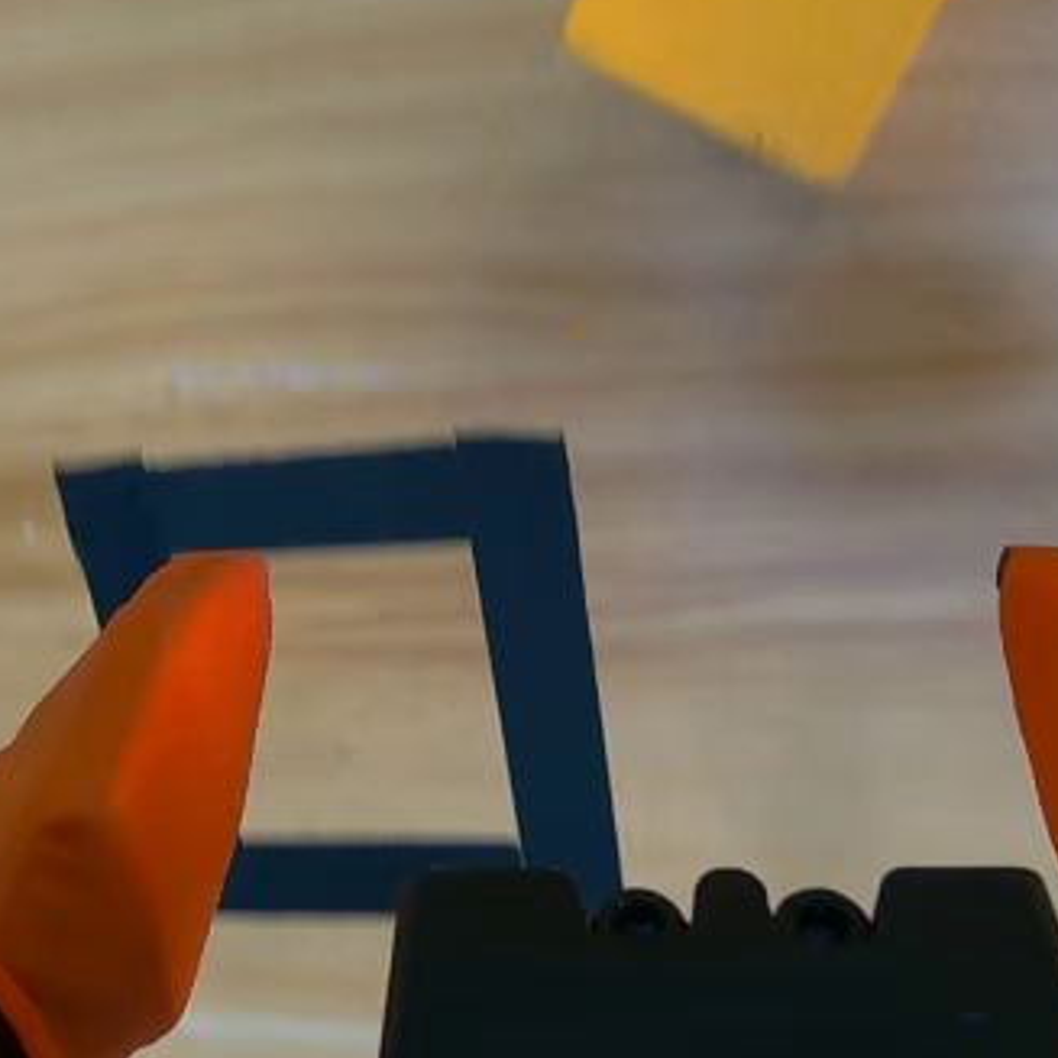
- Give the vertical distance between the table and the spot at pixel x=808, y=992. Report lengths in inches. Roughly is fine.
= 6
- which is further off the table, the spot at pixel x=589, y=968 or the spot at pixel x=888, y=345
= spot at pixel x=589, y=968
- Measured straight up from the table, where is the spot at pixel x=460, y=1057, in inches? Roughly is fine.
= 6
